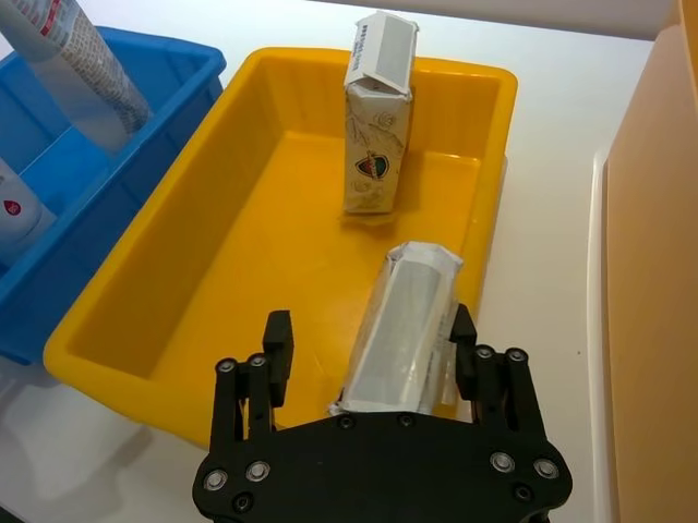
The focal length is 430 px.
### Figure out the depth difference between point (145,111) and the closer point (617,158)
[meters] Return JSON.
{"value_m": 0.045}

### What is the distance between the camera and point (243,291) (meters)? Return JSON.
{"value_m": 0.271}

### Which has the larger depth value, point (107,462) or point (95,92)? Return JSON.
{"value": "point (95,92)"}

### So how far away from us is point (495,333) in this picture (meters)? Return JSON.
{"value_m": 0.248}

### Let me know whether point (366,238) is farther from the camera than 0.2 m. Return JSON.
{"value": true}

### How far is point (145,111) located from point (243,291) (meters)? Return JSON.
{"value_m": 0.155}

